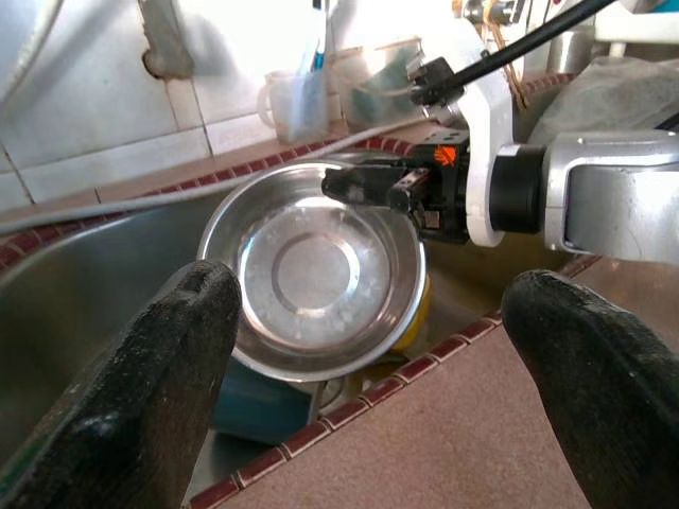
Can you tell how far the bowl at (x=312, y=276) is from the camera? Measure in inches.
11.5 in

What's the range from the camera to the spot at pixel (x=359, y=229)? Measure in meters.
0.291 m

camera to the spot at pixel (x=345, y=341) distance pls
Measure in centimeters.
27.0 cm

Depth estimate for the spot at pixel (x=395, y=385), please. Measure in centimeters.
18.7 cm

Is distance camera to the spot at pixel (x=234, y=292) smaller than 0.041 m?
No

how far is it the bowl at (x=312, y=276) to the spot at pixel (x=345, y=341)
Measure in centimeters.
5.1 cm

